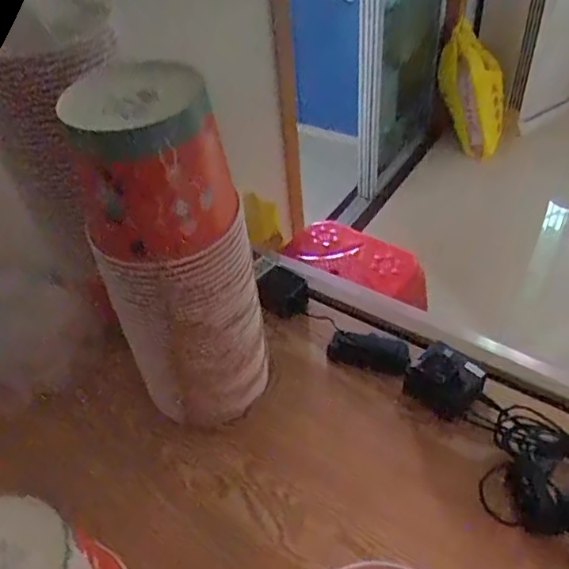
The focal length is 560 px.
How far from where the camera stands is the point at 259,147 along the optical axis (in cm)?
164.4

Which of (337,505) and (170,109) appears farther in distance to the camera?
(337,505)

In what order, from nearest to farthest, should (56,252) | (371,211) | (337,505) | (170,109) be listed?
(170,109) → (337,505) → (56,252) → (371,211)

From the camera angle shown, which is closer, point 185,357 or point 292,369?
point 185,357

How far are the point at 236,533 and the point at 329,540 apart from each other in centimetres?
10.3

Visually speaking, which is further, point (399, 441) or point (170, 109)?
point (399, 441)

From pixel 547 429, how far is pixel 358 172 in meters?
1.987

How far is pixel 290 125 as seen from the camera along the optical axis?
5.110ft

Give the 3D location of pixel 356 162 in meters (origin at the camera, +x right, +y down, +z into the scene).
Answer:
(0.314, -0.536, 2.458)

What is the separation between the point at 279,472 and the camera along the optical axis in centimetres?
68.4

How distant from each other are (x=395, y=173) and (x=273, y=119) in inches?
39.56

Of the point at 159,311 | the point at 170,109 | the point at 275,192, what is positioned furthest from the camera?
the point at 275,192

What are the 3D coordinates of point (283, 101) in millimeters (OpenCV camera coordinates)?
(-3, -481, 1473)

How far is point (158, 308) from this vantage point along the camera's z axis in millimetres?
578

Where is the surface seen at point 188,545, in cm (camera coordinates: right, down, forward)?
(-10.7, 29.0, 62.3)

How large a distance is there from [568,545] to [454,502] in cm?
12.0

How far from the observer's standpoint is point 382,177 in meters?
2.443

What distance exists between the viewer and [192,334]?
60.7cm

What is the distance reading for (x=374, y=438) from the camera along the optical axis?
706 mm

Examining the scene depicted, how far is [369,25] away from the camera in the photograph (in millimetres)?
1942

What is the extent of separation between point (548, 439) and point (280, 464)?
316mm

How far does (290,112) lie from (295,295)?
0.843 m

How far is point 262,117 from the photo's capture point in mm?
1549
